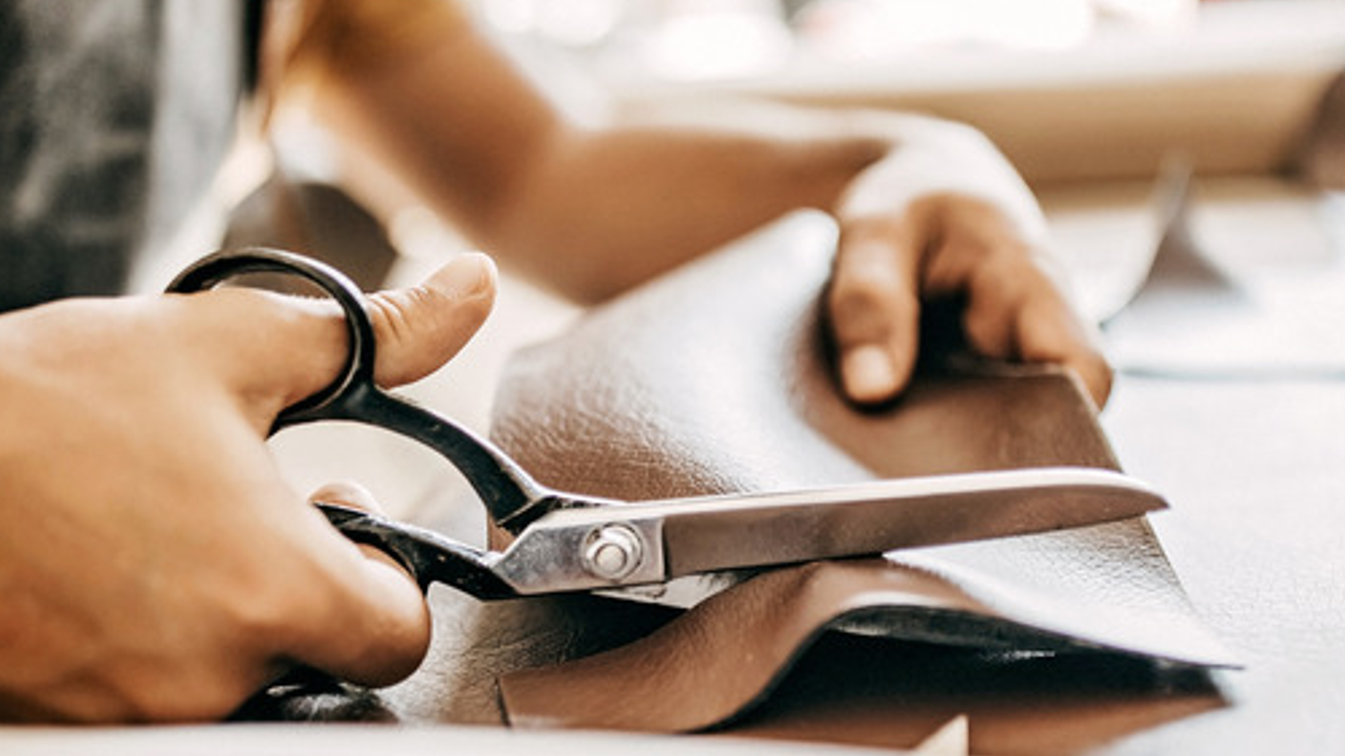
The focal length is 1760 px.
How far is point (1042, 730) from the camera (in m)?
0.394
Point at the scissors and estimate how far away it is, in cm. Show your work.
Pixel: (663, 523)
Edges: (170, 289), (1155, 507)
Span in pixels = sqrt((1155 - 170)^2 + (507 - 289)^2) = 1009 px
Physical span ≈ 24.0 cm
Distance = focal length * physical span / span in pixels = 1760 * 24.0 / 1009 = 41.9 cm
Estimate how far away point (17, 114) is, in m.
0.607
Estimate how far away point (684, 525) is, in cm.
41.9
